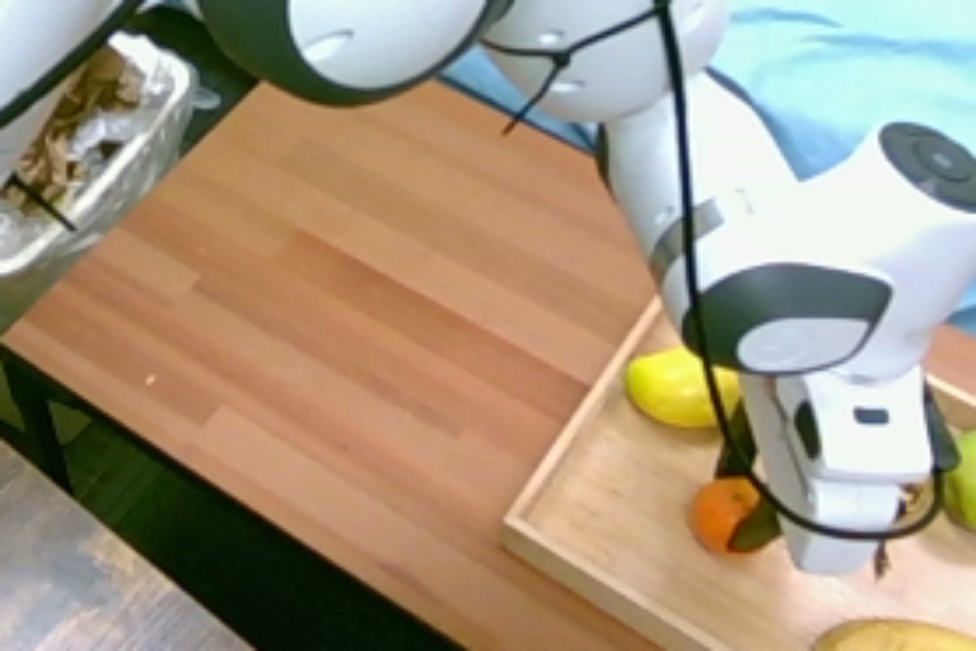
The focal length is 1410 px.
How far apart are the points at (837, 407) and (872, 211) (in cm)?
13.8
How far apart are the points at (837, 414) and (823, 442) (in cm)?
1.8
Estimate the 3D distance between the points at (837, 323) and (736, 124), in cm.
13.0
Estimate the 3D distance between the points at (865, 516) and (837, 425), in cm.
6.1
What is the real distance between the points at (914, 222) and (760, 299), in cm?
9.0
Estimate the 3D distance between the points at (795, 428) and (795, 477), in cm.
3.0
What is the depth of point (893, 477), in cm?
81.1
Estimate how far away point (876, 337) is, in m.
0.75
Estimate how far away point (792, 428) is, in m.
0.88
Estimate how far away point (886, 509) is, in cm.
81.2
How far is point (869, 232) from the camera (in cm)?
73.1
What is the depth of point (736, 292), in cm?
73.1
